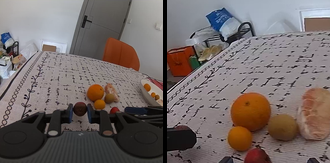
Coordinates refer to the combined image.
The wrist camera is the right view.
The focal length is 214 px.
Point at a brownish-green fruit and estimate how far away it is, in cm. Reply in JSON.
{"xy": [282, 126], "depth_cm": 19.8}
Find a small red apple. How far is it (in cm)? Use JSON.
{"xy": [257, 162], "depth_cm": 16.9}
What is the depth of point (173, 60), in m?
2.359
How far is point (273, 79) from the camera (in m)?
0.302
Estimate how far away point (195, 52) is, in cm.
204.5
